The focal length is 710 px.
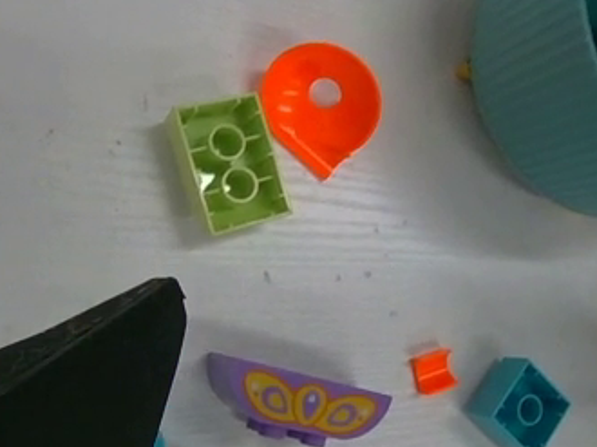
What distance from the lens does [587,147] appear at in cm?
25.7

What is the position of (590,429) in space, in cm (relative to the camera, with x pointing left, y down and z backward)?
(-14.3, 10.2, -33.0)

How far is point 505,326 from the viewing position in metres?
0.320

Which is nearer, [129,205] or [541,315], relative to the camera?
[129,205]

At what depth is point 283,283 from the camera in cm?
28.7

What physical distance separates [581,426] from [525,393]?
56 millimetres

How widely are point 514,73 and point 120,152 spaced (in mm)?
155

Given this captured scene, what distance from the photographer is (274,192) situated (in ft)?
0.890

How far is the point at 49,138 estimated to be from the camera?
26.5 cm

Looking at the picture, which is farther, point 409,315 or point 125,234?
point 409,315

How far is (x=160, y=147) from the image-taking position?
0.277 m

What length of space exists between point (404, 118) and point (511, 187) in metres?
0.064

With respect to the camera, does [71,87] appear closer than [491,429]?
Yes

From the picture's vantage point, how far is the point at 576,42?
238mm

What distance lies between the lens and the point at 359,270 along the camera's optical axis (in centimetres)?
29.9

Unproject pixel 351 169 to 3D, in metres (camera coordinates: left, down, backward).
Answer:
(-0.023, -0.023, -0.303)

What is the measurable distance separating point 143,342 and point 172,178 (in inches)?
5.74

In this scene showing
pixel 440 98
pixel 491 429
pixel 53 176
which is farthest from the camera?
pixel 440 98

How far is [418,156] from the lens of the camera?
31.4 cm

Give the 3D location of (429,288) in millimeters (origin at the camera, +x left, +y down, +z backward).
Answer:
(-58, 29, -309)

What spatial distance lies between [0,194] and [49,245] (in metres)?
0.023

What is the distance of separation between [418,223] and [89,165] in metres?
0.135

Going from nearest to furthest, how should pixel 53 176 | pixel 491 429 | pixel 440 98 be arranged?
pixel 53 176, pixel 491 429, pixel 440 98
